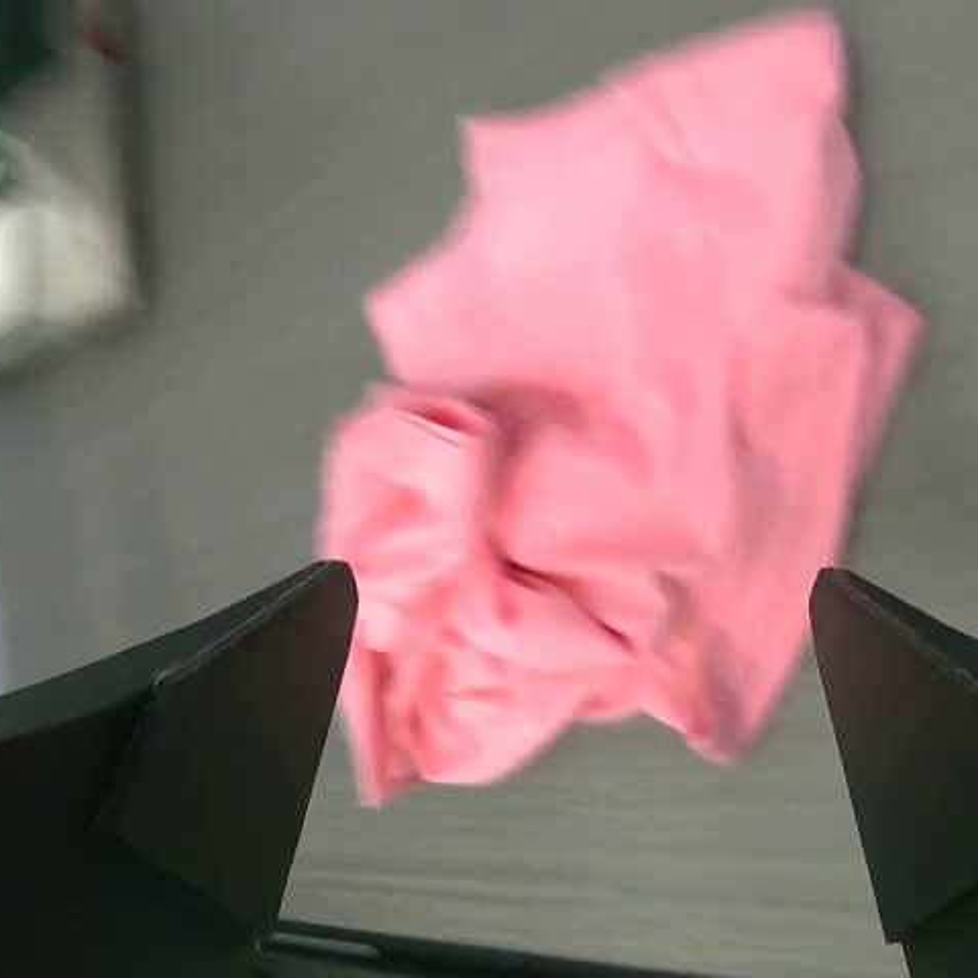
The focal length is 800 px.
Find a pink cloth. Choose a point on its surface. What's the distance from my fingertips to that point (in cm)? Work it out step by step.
Where the fingertips would meet: at (576, 584), depth ≈ 14.9 cm
Pink cloth: at (585, 514), depth ≈ 32.5 cm
Forward = object depth - fingertip depth = 32.5 - 14.9 = 17.6 cm
Right of the fingertips ≈ 0.0 cm
Down from the fingertips ≈ -0.7 cm
Distance = √(forward² + right² + down²) = √(17.6² + 0.0² + (-0.7)²) = 17.6 cm
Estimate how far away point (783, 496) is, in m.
0.285
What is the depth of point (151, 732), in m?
0.082
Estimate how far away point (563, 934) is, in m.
0.351
